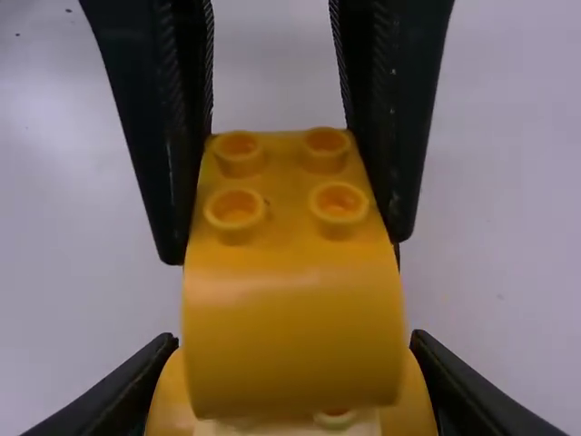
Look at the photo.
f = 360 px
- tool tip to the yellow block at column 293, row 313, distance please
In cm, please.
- approximately 4.6 cm
